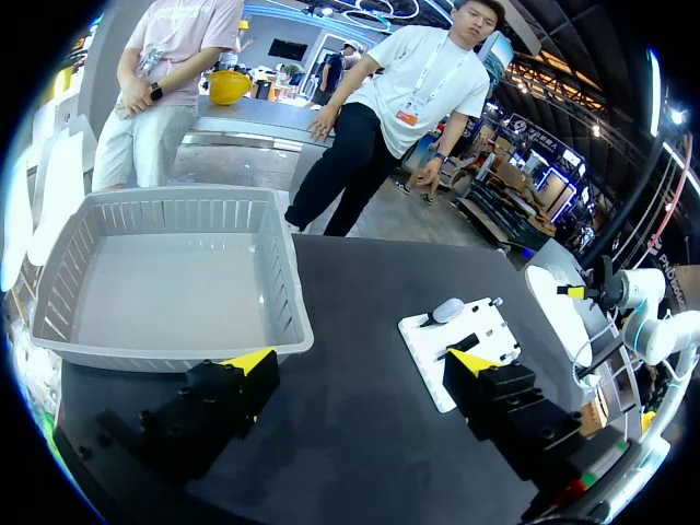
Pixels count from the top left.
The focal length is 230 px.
[request] Is the board at column 421, row 356 out past 0.7 meters from the camera? Yes or no?
[reply] no
[request] Could you work out the distance between the board at column 421, row 356 and pixel column 440, row 296, in m? A rough figure will do. Tell me briefly.
[reply] Roughly 0.15 meters in a straight line.
[request] Distance of pixel column 198, row 226 from the lens, in m? A rough figure will do. Answer in a sentence.
[reply] I'd say 0.28 meters.
[request] Could you estimate how far pixel column 361, row 321 is from the camera, in m? A rough figure will do. Tell me briefly.
[reply] 0.30 meters or so.
[request] Which of these is closer to the viewer: pixel column 336, row 158 or pixel column 464, row 319? Tell me briefly.
[reply] Pixel column 464, row 319, I think.
[request] How far is pixel column 336, row 158 away from pixel column 198, row 226, in m? A rough figure will do. Answer in a sentence.
[reply] They're about 0.55 meters apart.
[request] Quick one: depth of pixel column 493, row 314, in m? A rough figure will do. Tell me briefly.
[reply] About 0.45 meters.
[request] distance camera pixel column 426, row 346
I need it in m. A rough figure will do. Tell me briefly.
[reply] Depth: 0.31 meters.
